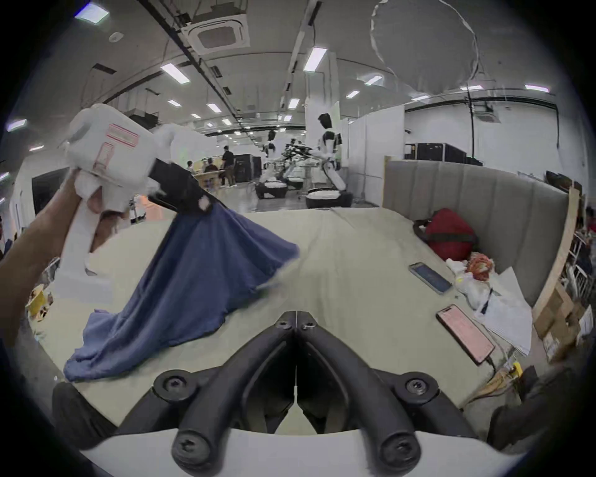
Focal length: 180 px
Q: At what distance from the camera does the red bag @ (x=450, y=234) appear? Round it.
A: 47 centimeters
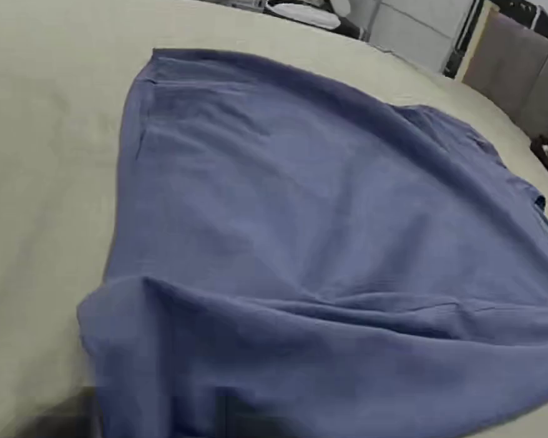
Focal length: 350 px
Q: At what distance from the camera does the blue shirt @ (x=303, y=249) appear? Round it.
A: 23 centimeters
